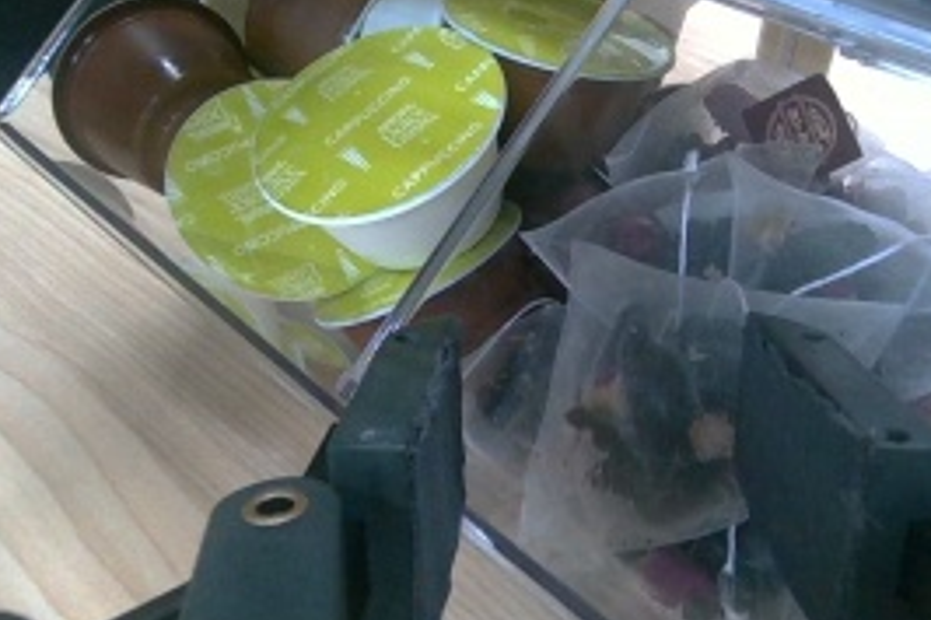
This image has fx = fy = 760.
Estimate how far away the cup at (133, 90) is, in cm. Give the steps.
Physical span ≈ 4.9 cm
Opposite edges: (80, 157), (201, 7)
Apparent span = √((201 − 80)² + (157 − 7)²) = 193 px
Depth = focal length × physical span ÷ apparent span = 760 × 4.9 ÷ 193 = 19.3 cm
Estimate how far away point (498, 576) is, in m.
0.188
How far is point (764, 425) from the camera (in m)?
0.094
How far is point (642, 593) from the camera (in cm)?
12.4
